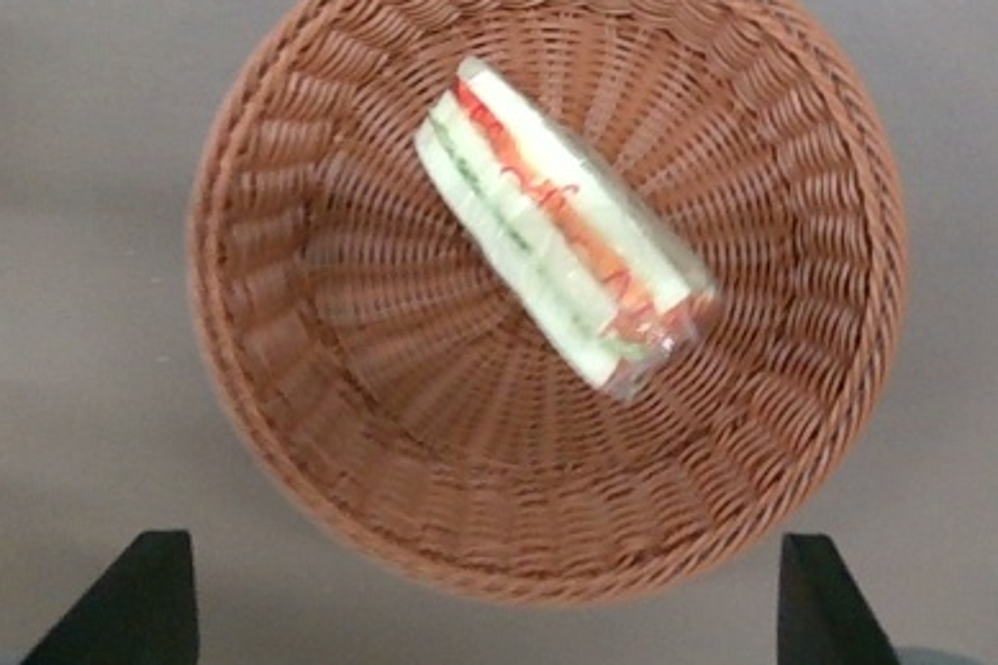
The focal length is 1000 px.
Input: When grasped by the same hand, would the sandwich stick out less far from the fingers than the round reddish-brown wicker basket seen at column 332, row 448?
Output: yes
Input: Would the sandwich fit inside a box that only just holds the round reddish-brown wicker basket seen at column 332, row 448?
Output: yes
